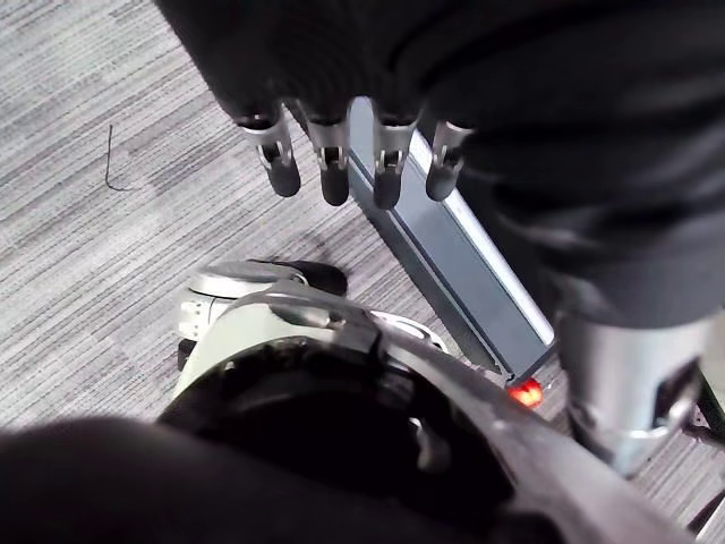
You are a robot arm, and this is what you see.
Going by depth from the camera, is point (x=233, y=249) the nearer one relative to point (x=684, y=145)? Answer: No.
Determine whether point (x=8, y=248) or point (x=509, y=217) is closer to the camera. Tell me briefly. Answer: Going with point (x=509, y=217).
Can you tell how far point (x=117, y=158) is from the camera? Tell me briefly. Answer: 55.2 centimeters, roughly.
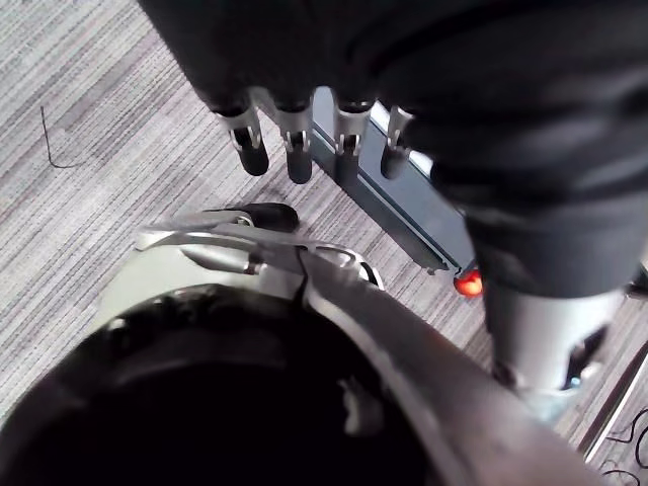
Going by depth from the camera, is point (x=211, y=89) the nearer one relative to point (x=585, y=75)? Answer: No.
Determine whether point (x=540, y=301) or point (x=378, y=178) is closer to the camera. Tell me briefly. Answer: Going with point (x=540, y=301).
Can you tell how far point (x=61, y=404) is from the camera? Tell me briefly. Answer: 10.9 centimeters, roughly.
